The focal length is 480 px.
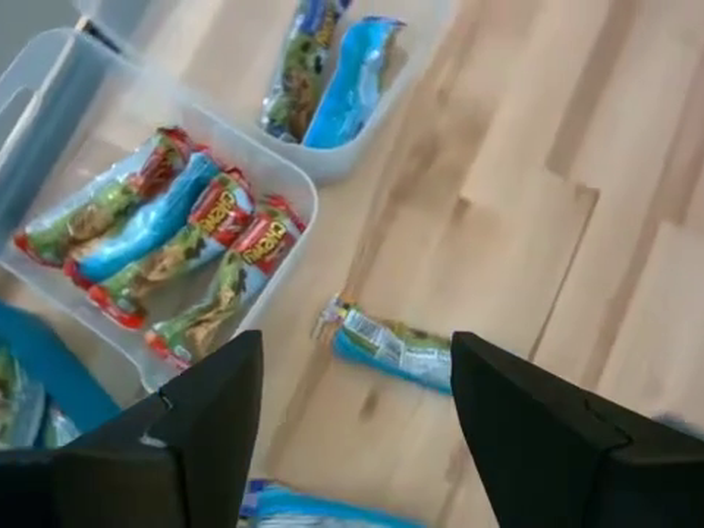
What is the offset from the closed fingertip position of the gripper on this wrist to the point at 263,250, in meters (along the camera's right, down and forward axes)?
(-0.057, -0.029, 0.182)

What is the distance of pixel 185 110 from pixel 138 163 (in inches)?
2.51

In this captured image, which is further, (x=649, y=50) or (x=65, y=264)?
(x=649, y=50)

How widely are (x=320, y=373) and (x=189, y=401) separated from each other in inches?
9.61

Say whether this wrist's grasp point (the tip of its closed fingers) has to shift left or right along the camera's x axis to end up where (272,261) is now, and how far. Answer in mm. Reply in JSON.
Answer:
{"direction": "left", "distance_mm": 52}

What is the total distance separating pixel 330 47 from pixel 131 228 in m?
0.18

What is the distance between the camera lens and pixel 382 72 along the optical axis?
0.33 metres

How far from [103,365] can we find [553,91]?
364 mm

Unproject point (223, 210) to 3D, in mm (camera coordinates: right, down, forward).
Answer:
(-82, -34, 296)

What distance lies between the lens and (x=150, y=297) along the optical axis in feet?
0.94

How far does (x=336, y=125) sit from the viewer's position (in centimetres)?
30.7

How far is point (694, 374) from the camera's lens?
1.048 feet

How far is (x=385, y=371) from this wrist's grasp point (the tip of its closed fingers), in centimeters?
20.7

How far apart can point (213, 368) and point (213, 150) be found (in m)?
0.24

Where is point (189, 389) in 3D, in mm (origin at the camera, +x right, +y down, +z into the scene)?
(-26, 20, 72)

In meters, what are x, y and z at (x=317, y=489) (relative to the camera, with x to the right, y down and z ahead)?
(-0.022, 0.141, 0.294)

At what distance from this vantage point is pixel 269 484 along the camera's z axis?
284mm

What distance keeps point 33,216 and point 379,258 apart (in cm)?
24.1

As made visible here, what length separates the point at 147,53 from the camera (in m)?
0.34

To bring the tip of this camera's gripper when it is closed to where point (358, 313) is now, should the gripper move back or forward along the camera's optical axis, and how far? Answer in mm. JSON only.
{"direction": "forward", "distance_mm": 183}

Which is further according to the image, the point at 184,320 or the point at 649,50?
the point at 649,50

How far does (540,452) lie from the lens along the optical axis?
0.239 ft

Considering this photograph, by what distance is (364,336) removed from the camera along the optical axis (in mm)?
289

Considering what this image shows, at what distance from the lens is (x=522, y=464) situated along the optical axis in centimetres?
7.8
